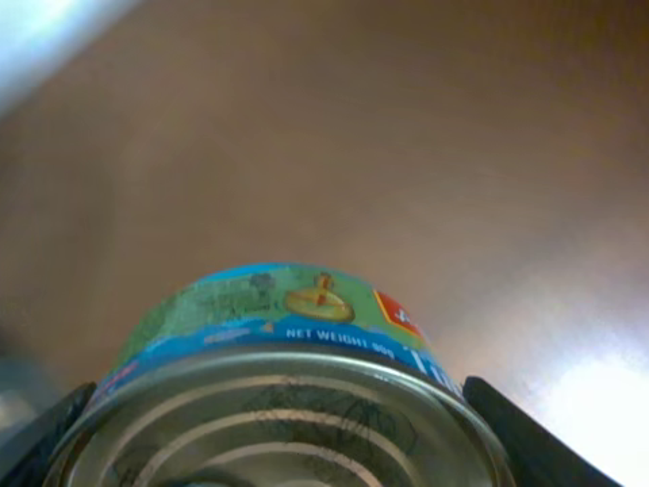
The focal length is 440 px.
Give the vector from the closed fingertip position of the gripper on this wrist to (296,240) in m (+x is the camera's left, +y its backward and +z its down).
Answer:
(0.015, -0.272, -0.037)

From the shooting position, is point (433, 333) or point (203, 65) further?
point (203, 65)

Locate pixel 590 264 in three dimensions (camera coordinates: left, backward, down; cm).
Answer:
(-20.2, -35.1, 1.6)

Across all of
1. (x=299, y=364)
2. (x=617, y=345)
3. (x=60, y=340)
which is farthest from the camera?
(x=60, y=340)

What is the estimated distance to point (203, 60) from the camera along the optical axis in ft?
1.260

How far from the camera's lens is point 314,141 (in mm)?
372

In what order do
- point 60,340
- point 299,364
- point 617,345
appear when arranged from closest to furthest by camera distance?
point 299,364, point 617,345, point 60,340

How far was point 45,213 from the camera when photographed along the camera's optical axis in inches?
15.10

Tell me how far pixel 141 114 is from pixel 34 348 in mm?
234

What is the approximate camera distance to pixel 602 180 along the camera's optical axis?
355 mm

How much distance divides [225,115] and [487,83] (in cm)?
22.0

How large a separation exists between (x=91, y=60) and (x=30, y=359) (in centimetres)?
28.2

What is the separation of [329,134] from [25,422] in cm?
35.0

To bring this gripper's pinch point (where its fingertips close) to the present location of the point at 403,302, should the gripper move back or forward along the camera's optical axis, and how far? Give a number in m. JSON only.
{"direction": "forward", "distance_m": 0.263}

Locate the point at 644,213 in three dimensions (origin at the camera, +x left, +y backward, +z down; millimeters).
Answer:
(-241, -351, -23)

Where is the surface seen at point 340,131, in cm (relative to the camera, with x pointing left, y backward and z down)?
(-1.2, -37.1, -9.4)

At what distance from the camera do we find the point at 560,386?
34.6cm

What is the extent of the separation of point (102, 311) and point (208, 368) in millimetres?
365

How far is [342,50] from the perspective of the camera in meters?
0.376

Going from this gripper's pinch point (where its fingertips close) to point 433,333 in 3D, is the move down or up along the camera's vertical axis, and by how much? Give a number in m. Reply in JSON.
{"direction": "down", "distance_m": 0.036}

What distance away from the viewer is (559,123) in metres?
0.360

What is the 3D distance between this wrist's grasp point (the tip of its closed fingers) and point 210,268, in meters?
0.289

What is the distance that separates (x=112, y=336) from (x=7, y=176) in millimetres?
186

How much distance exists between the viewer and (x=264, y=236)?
0.369m

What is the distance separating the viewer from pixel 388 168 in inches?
14.43

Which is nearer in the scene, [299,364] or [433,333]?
[299,364]

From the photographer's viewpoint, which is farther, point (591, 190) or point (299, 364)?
point (591, 190)
